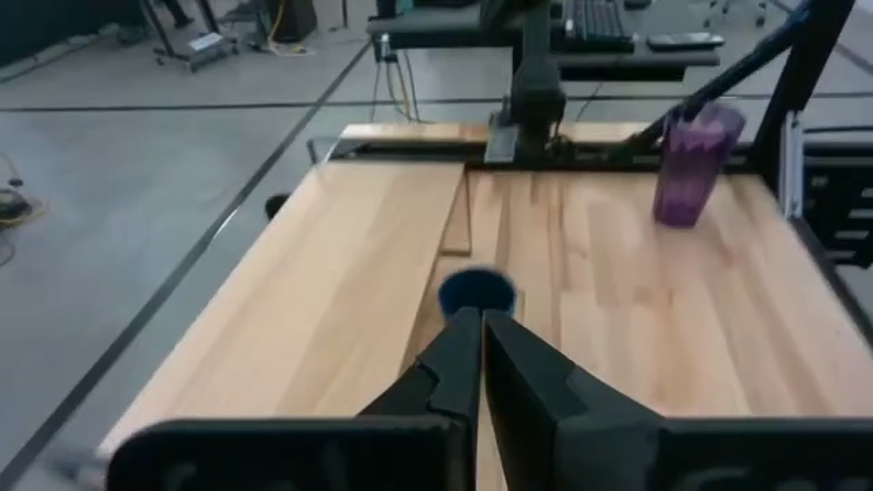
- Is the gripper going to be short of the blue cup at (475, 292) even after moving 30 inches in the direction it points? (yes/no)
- no
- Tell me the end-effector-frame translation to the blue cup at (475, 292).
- right: 1.0 inches, down: 5.5 inches, forward: 12.2 inches
